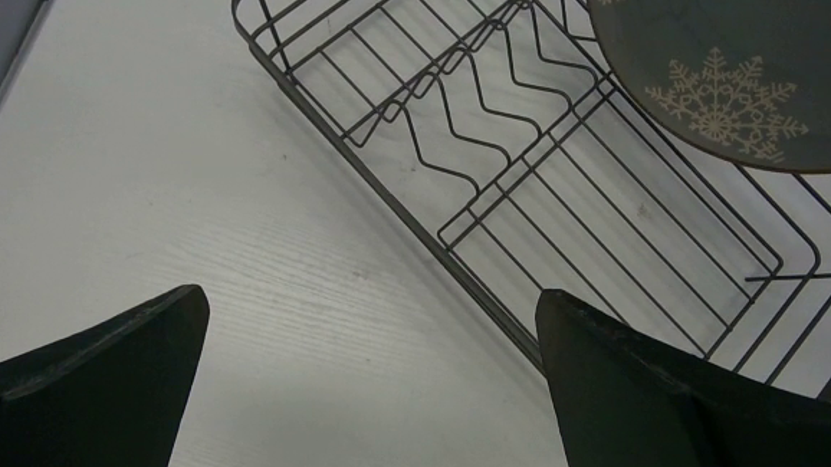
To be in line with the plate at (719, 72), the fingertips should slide 0.191 m to the right.
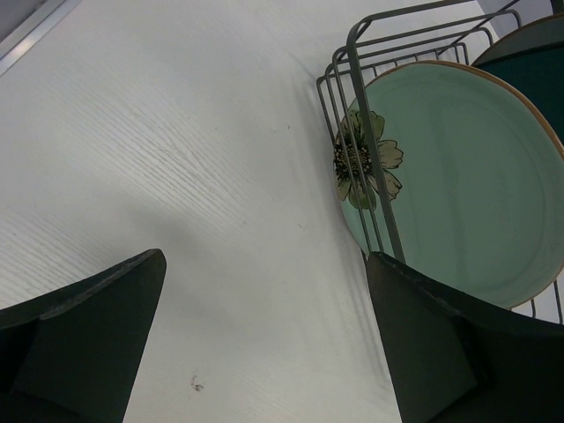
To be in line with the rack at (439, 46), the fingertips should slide 0.189 m to the right.
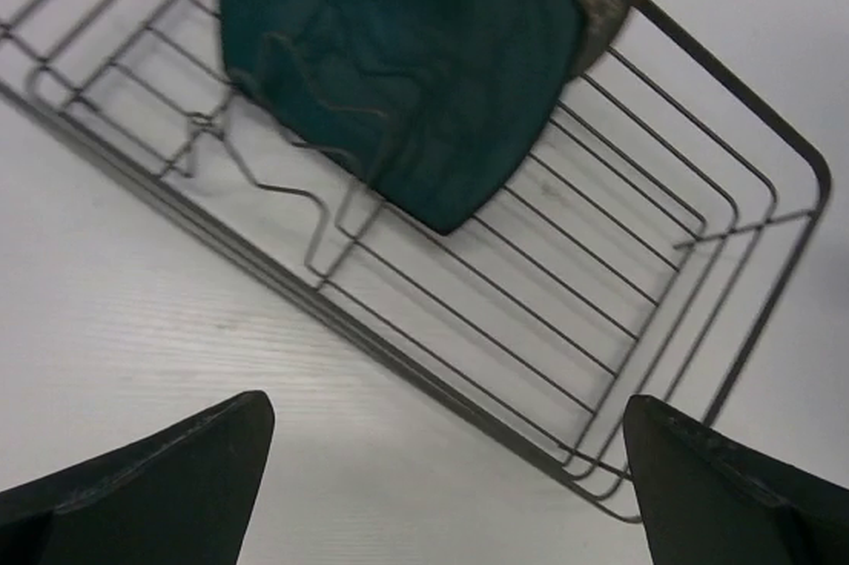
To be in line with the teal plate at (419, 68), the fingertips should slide 0.020 m to the left.
